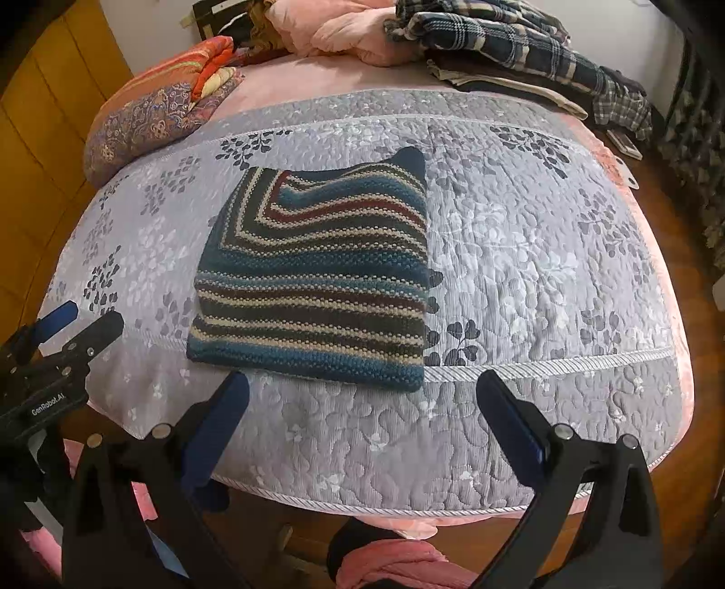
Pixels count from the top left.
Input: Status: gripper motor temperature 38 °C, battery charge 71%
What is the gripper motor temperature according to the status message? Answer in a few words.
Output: 38 °C
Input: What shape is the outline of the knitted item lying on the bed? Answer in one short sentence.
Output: It is roughly square.
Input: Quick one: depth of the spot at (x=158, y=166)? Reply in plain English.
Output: 567 mm or so.
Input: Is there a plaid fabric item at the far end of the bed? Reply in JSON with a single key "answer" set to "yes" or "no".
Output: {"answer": "yes"}
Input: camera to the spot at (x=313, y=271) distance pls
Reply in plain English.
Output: Roughly 269 mm.
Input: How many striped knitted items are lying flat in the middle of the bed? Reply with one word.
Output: One
